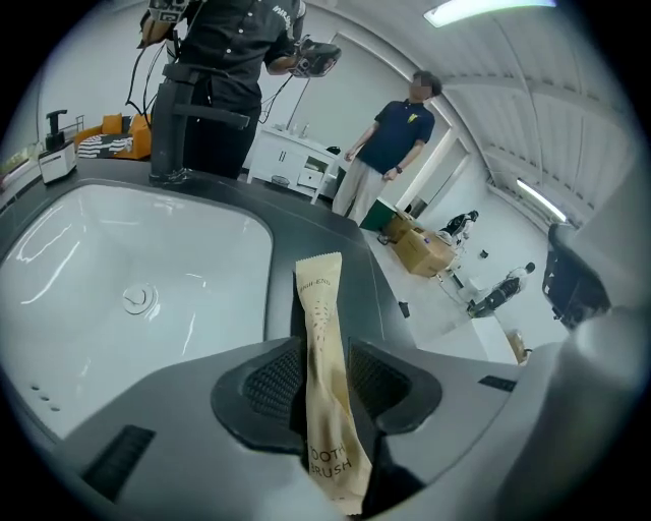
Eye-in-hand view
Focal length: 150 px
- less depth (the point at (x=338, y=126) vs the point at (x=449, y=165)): The point at (x=338, y=126)
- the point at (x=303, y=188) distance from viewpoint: 2.1m
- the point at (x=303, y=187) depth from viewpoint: 2.1m
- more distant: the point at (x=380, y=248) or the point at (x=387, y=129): The point at (x=380, y=248)
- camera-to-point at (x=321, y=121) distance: 1.9m
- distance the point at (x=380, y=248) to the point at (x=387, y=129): 1.8m
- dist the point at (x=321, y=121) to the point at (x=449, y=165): 2.9m
